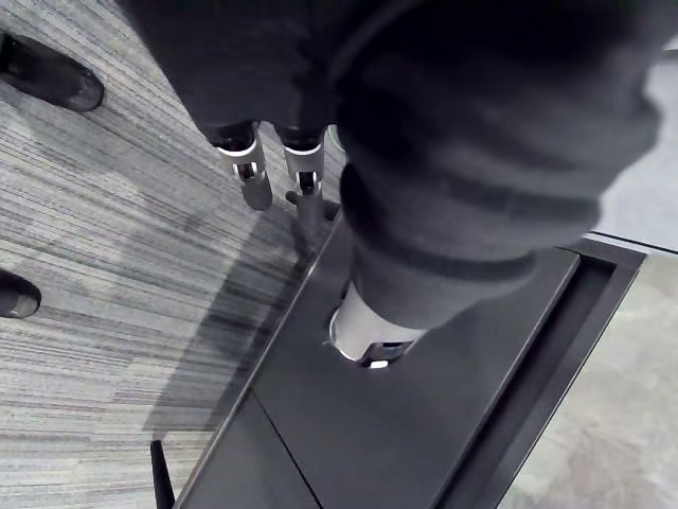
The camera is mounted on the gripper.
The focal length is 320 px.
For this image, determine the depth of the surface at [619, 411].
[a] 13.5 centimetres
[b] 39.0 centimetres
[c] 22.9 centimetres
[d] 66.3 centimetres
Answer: c
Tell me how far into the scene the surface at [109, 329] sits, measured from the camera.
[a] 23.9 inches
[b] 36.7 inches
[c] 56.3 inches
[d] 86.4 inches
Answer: a
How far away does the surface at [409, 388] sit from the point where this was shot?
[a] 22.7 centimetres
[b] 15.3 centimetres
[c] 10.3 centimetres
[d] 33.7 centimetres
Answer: d
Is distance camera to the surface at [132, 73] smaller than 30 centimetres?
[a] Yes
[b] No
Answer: b
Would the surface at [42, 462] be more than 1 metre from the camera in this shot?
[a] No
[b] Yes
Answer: a
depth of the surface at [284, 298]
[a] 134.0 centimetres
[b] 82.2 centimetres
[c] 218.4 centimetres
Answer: b
